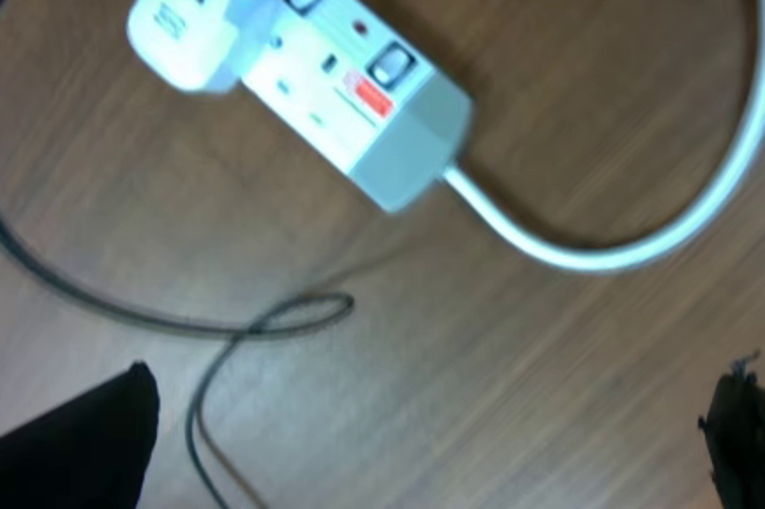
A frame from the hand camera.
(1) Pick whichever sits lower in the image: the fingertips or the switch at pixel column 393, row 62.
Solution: the fingertips
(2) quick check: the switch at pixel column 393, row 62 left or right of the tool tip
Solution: left
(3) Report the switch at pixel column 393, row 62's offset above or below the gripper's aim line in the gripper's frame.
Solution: up by 0.015 metres
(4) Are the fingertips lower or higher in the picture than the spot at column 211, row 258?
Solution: lower
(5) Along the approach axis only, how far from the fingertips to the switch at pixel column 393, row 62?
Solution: 0.194 metres
